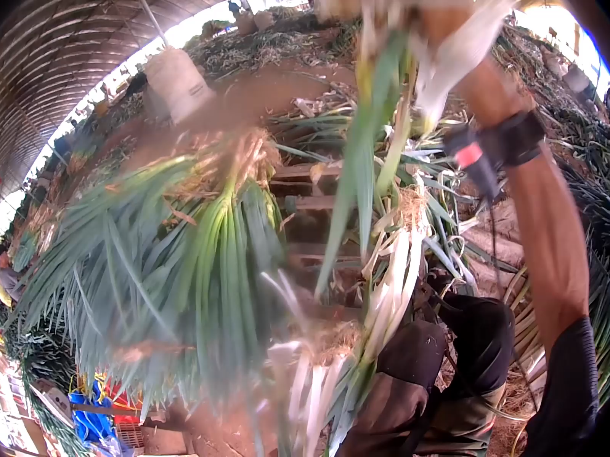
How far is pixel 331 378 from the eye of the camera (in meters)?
0.397

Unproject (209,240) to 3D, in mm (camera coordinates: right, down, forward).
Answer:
(-204, 24, 472)

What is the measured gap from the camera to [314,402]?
351 mm

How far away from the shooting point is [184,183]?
566 millimetres

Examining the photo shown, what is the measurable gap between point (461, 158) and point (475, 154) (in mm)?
14

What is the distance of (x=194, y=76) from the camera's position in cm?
174.7

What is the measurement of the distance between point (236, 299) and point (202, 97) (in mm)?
2174

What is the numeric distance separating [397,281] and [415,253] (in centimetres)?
7.6

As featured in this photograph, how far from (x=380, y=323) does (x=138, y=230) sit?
575 millimetres

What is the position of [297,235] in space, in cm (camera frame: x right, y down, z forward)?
(-3.1, 2.9, 98.6)

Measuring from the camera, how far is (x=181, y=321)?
0.409 metres

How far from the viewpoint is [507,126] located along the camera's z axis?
116 mm

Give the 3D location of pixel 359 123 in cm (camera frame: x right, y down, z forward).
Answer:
(7.4, -14.0, 28.6)

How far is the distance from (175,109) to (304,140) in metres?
1.529

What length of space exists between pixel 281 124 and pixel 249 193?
3.154 ft

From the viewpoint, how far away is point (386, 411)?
0.326 m

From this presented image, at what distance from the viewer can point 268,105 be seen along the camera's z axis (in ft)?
5.191

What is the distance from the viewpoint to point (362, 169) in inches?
13.21
